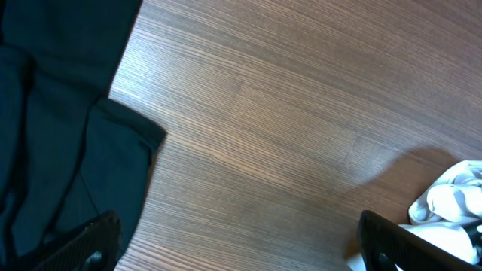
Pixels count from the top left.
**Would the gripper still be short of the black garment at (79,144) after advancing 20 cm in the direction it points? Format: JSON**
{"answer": false}

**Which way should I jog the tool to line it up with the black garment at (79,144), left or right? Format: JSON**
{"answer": "left"}

